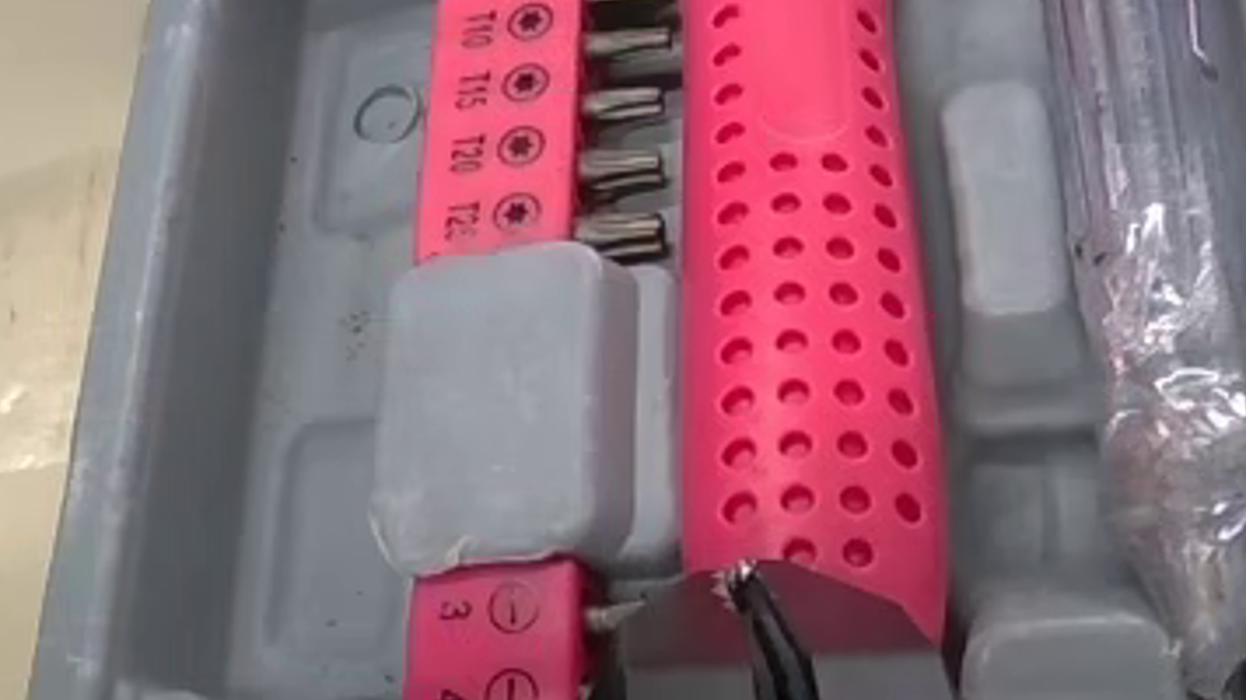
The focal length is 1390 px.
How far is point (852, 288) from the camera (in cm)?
11.9
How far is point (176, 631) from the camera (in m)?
0.13
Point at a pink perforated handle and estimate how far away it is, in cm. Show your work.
Pixel: (813, 407)
Edge pixels: (682, 221), (910, 215)
Apparent size = sqrt((910 - 682)**2 + (221 - 215)**2) = 228 px
Real size ~ 2.0 cm
Depth = focal length * real size / apparent size = 1390 * 2.0 / 228 = 12.2 cm
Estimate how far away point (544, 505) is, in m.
0.12
